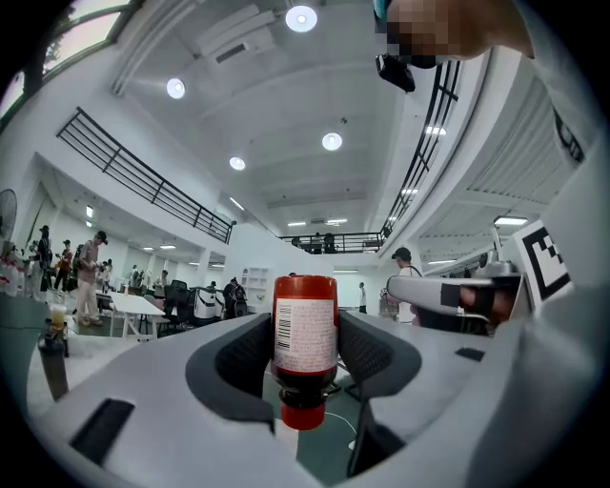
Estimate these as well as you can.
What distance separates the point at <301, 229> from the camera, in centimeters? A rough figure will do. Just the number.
1071
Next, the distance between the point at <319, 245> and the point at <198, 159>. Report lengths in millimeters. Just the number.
6004
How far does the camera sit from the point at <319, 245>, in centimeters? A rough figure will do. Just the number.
651
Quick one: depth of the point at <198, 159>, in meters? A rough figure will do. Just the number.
4.11
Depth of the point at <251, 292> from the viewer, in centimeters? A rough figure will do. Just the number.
433
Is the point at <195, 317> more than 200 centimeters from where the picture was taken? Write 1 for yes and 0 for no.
1
